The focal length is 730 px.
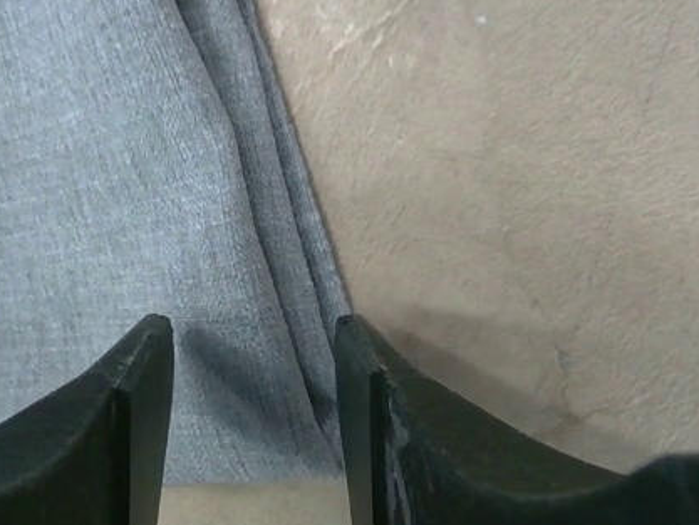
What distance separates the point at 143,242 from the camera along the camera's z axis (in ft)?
0.56

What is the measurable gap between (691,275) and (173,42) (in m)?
0.11

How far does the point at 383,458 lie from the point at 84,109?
11.3 centimetres

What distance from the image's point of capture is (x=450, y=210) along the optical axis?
152 millimetres

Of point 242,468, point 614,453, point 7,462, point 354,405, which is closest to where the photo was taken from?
point 7,462

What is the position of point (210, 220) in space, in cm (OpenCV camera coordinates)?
(-3.1, -0.9, 16.0)

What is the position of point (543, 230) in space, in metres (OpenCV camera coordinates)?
(0.037, -0.006, 0.147)

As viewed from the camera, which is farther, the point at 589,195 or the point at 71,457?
the point at 589,195

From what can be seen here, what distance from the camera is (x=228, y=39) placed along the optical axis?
0.507 feet

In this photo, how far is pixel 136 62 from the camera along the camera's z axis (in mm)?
155

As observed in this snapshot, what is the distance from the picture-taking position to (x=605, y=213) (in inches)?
5.64

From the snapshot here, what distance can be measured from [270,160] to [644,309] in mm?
80

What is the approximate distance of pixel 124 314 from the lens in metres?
0.18

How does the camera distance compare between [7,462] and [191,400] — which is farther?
[191,400]

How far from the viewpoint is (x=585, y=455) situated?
15.4 centimetres

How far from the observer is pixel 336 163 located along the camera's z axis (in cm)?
15.8

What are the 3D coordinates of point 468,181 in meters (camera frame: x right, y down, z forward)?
(0.023, -0.016, 0.150)

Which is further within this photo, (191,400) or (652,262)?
(191,400)

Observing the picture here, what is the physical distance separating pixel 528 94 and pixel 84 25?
98 millimetres

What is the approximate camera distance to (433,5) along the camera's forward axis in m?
0.14

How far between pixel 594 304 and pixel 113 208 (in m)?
0.11

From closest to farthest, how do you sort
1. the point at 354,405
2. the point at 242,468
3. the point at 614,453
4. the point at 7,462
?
the point at 7,462 → the point at 354,405 → the point at 614,453 → the point at 242,468

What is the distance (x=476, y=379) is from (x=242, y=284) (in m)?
0.05
